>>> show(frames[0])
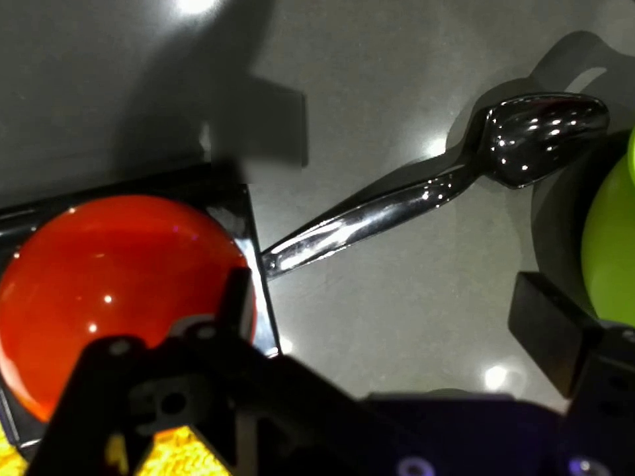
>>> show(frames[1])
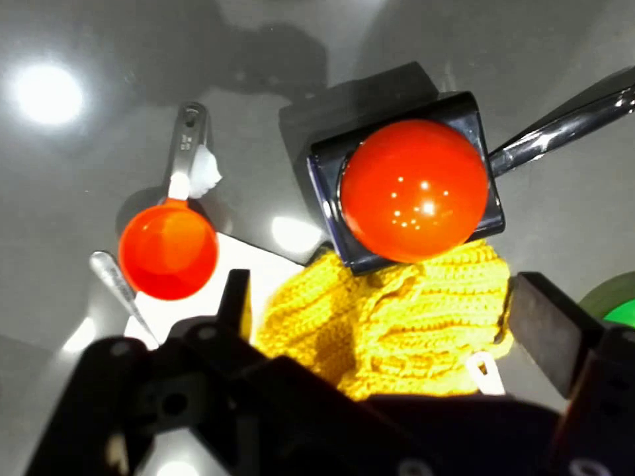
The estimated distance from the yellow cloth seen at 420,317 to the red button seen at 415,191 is 5.7 inches.
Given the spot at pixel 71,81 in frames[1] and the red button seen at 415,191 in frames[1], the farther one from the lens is the spot at pixel 71,81 in frames[1].
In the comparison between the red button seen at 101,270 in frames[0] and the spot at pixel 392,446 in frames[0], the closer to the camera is the spot at pixel 392,446 in frames[0].
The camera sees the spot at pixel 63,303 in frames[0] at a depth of 5.8 inches.
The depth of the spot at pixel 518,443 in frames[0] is 3.4 inches.
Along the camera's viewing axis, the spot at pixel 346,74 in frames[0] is 10.9 inches out.
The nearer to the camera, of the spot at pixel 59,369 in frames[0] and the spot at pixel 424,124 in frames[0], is the spot at pixel 59,369 in frames[0].
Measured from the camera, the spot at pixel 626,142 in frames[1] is 15.3 inches away.
